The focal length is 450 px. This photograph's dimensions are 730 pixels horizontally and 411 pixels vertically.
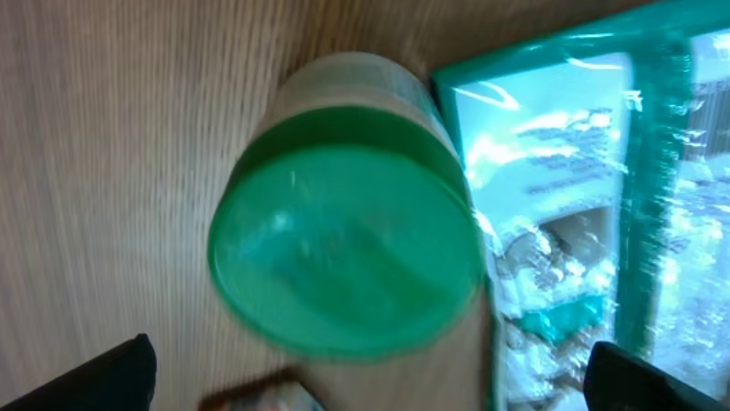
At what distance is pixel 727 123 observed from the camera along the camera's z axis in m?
0.163

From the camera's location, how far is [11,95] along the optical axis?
171mm

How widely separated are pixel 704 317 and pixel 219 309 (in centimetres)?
24.1

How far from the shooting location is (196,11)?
155 mm

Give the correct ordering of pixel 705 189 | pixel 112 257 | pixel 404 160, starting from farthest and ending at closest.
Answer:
pixel 112 257 → pixel 705 189 → pixel 404 160

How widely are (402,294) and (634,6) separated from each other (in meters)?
0.131

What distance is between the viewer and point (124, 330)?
0.780 ft

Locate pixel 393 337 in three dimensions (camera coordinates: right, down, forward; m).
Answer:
(0.008, 0.035, 0.119)

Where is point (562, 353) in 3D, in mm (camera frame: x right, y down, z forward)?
(98, 74, 221)

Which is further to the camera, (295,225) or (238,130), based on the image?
(238,130)

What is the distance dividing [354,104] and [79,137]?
5.25 inches

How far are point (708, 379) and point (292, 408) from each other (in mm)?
227

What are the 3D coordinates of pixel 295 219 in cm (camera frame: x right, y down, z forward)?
(-1.6, 0.3, 10.0)

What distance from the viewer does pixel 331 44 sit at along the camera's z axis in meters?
0.161

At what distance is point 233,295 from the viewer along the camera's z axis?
0.369 ft

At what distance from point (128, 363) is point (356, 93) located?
79 mm

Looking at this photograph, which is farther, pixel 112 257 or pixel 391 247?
pixel 112 257

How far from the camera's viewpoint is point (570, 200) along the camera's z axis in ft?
0.582

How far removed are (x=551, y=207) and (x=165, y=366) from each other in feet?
0.724

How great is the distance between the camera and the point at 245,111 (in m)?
0.174

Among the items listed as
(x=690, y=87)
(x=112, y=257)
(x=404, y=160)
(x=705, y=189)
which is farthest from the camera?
(x=112, y=257)

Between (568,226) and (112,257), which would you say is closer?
(568,226)

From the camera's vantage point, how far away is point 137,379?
0.291ft
